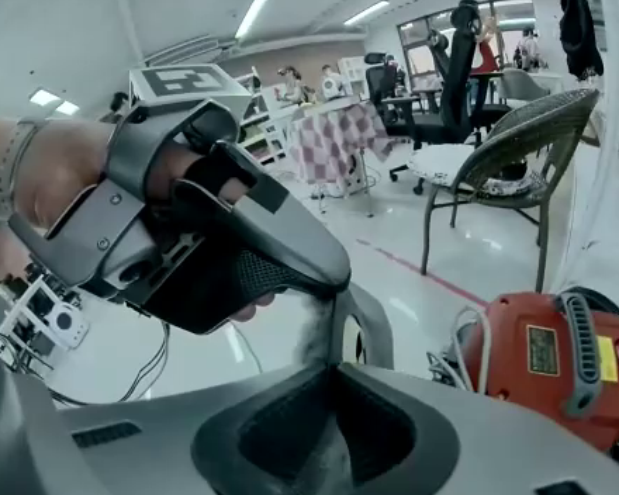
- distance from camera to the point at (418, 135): 1186mm.
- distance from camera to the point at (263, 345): 840mm.
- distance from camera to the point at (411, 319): 668mm.
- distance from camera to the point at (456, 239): 871mm.
